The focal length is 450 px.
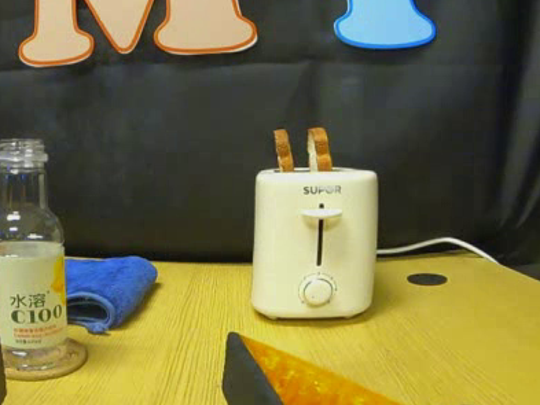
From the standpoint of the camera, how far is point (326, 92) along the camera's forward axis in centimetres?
62.9

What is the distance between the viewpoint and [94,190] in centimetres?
63.2

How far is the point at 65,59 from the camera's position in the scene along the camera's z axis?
576mm

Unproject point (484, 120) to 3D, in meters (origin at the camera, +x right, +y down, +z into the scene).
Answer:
(0.364, -0.134, 0.654)

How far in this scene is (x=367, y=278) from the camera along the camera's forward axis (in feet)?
1.471

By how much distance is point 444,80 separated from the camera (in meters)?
0.636

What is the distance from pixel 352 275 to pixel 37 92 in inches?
21.40

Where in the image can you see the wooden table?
[480,349]

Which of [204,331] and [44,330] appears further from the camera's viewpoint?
[204,331]

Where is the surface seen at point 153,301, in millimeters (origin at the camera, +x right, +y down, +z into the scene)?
(-135, 139, 507)

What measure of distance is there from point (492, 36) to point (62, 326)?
0.761 metres

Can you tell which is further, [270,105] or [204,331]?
[270,105]

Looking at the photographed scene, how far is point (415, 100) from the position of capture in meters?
0.639

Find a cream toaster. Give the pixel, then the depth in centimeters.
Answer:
[315,242], 43.1 centimeters

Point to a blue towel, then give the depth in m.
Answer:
[102, 287], 0.424 m

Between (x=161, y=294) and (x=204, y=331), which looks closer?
(x=204, y=331)

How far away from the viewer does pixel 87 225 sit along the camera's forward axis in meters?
0.650

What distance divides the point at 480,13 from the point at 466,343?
0.571 metres

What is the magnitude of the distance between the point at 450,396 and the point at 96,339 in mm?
322

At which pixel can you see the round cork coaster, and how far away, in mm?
(68, 365), 313 mm

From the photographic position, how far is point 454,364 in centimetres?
34.5
